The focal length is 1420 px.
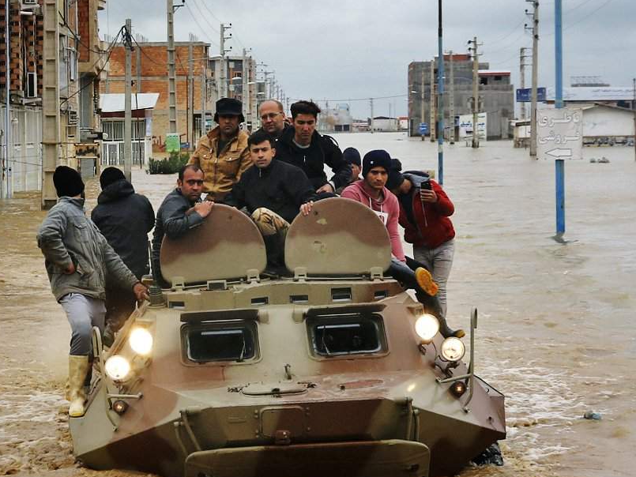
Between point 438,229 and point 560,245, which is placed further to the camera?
point 560,245

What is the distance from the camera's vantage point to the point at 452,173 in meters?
67.4

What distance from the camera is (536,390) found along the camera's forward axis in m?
12.8

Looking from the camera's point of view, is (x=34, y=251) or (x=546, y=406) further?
(x=34, y=251)

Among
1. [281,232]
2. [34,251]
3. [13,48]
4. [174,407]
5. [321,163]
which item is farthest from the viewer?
[13,48]

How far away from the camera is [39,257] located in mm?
23571

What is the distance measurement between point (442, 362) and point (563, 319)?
8728 mm

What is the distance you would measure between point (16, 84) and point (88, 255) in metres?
35.7

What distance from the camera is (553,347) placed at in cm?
1526

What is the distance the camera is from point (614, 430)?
11020 mm

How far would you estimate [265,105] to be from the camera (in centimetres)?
1082

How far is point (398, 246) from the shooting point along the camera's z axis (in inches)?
453

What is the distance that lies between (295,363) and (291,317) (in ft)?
1.11

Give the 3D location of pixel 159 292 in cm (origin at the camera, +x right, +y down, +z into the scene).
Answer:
(-102, 35, 911)

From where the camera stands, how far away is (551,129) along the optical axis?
2705cm

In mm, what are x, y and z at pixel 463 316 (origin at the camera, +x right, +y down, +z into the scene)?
(1684, 904, 17090)

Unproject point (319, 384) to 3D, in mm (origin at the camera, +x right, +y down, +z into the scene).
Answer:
(2, 855, 8418)

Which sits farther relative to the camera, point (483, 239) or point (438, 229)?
point (483, 239)

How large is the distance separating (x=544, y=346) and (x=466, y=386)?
21.9 ft

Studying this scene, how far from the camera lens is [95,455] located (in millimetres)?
8800

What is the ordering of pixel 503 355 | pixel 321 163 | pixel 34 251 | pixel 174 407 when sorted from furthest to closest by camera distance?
1. pixel 34 251
2. pixel 503 355
3. pixel 321 163
4. pixel 174 407

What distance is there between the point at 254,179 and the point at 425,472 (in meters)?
2.81

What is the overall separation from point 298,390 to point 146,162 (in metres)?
68.9
